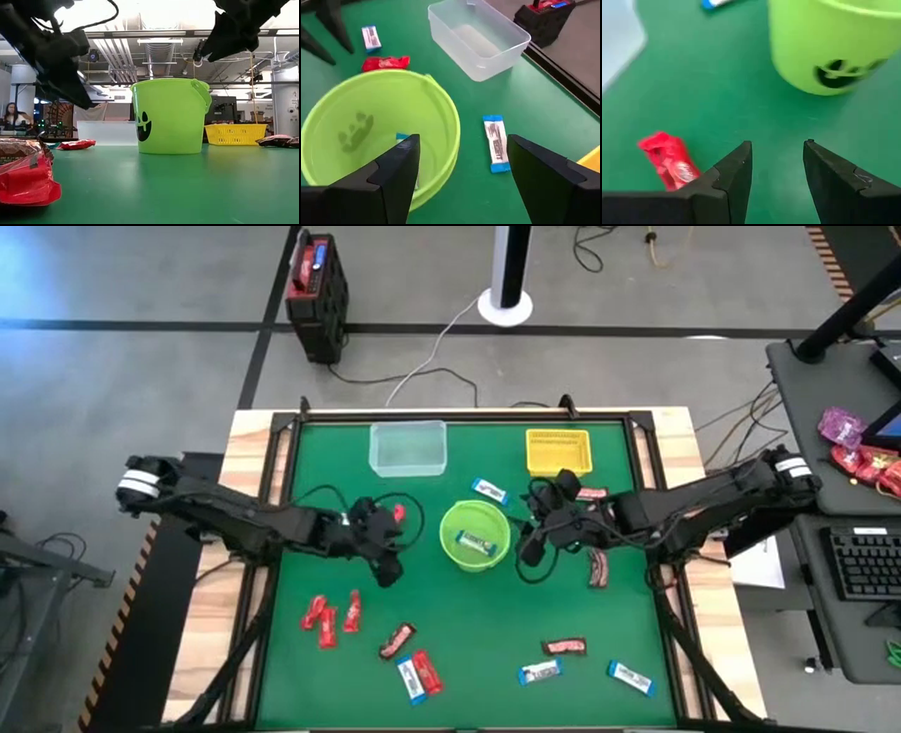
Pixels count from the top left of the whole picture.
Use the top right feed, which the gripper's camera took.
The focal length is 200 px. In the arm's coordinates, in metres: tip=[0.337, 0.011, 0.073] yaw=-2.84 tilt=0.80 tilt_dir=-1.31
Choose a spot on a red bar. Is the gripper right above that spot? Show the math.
Red bar: at (670, 160)
Spot straight below the gripper: (767, 174)
Error right in the picture ≈ -0.081 m
Error up in the picture ≈ 0.008 m
Picture right, in the arm's axes = (cos(yaw), sin(yaw)) = (cos(-2.84), sin(-2.84)) = (-0.955, -0.297)
Picture up, in the arm's axes = (-sin(yaw), cos(yaw)) = (0.297, -0.955)
Move = error right × picture right + error up × picture up = -0.081 × (-0.955, -0.297) + 0.008 × (0.297, -0.955) = (0.080, 0.016) m
Target = tip + move = (0.337, 0.011) + (0.080, 0.016) = (0.417, 0.027) m
Distance to move = √(0.080² + 0.016²) = 0.082 m
Lined up (within 0.02 m)? 0.082 ≥ 0.02, so no
